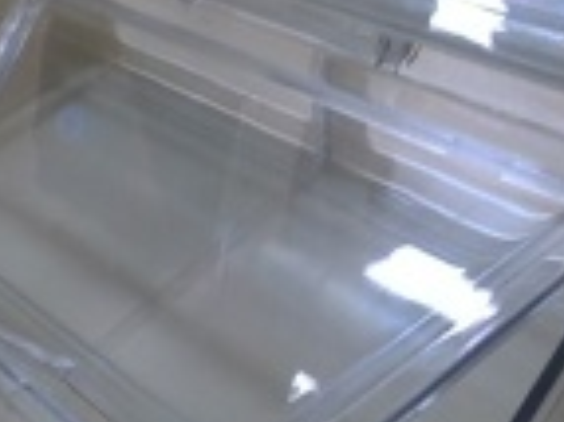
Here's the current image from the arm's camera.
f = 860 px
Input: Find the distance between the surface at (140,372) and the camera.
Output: 0.246 metres
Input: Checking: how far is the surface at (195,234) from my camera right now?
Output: 0.285 metres
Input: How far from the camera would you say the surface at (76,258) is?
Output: 0.282 metres
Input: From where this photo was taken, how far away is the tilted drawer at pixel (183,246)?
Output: 0.282 metres
